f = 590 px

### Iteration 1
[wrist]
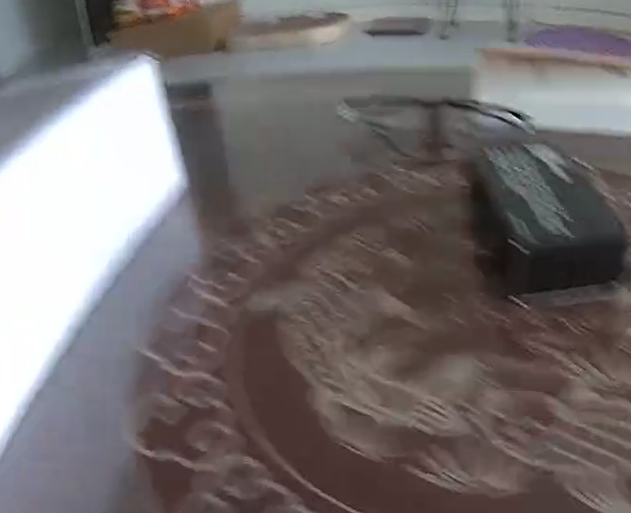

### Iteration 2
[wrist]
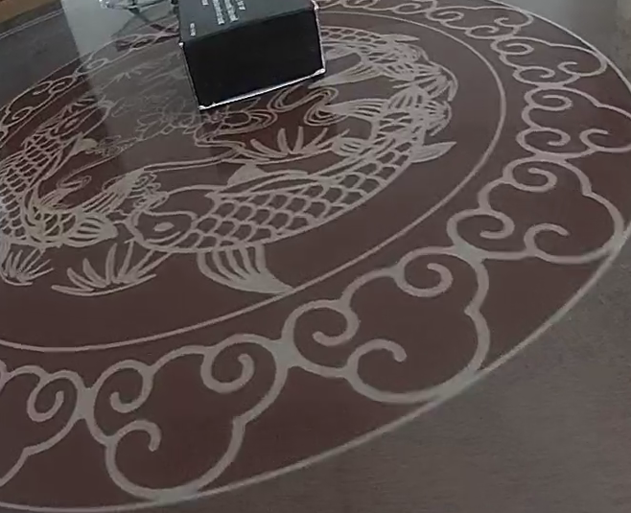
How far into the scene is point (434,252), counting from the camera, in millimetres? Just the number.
162
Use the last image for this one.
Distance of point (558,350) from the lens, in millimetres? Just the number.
131
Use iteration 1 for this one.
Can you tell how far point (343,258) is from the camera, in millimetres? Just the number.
308
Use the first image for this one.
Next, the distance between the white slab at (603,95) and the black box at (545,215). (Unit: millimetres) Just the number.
212
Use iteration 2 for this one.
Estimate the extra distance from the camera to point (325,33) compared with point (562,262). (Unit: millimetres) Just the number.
142
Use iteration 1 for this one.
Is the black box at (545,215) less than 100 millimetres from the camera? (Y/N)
N
